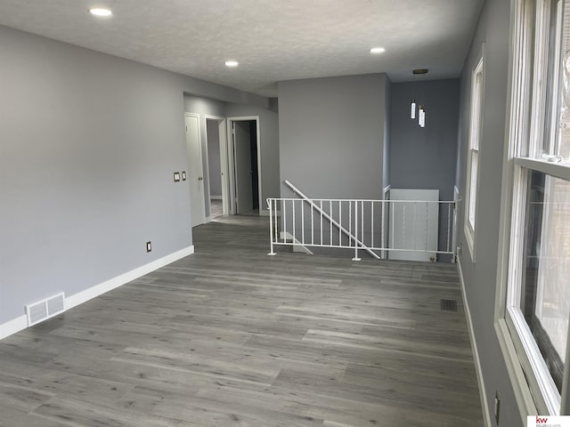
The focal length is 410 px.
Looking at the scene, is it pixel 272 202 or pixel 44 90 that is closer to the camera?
pixel 44 90

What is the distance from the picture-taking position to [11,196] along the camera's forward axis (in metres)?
3.51

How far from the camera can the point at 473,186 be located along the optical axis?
397 cm

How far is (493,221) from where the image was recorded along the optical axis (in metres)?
2.15

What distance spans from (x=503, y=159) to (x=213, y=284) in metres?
3.56

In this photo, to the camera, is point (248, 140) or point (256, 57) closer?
point (256, 57)

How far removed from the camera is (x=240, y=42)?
4.10 meters

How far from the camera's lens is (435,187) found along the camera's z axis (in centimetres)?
751

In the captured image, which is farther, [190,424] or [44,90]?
[44,90]

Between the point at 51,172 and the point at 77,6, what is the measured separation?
1.55 metres

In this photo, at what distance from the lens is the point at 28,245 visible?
3689mm

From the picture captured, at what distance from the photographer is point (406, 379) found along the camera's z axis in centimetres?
271

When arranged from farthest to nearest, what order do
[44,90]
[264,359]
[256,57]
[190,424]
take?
[256,57], [44,90], [264,359], [190,424]

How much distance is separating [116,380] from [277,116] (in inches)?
289

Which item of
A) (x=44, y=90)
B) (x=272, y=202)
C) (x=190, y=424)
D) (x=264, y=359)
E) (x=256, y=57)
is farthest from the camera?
(x=272, y=202)

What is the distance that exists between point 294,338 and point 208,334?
72 centimetres

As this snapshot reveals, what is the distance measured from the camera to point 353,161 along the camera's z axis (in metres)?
6.26

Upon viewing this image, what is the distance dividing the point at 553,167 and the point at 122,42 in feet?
13.2

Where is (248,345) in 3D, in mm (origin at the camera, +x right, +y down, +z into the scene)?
(-282, 1034, 3238)

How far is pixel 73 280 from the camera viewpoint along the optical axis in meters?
4.20

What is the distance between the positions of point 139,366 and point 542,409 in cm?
258

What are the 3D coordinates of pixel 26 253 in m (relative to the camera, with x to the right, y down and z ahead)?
(-2.29, 0.36, 3.67)

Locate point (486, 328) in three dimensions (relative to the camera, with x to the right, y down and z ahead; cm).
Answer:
(111, 63, 227)
